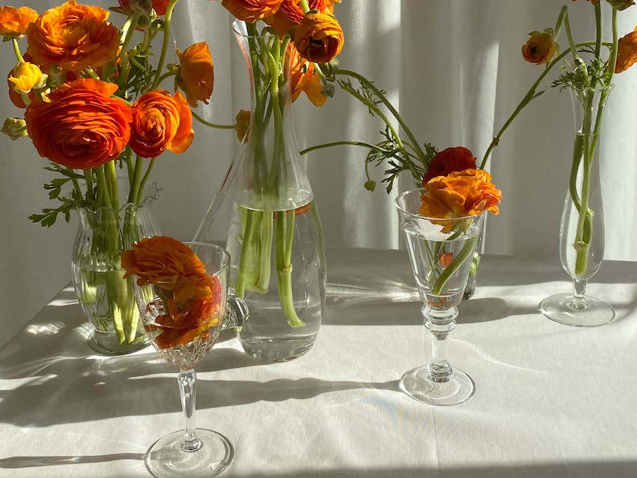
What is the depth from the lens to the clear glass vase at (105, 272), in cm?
106.1
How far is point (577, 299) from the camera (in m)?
1.172
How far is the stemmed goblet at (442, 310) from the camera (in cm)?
95.7
